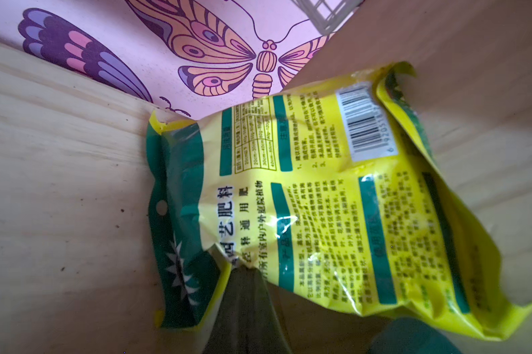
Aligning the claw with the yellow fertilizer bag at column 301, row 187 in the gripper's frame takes 2.4 cm to the right and 3.1 cm up.
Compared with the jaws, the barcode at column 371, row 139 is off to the right.
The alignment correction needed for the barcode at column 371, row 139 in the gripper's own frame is 5.4 cm to the right and 4.9 cm up.
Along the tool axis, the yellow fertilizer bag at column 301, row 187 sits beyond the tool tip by 2.0 cm.
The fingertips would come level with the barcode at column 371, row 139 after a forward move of 2.8 cm.
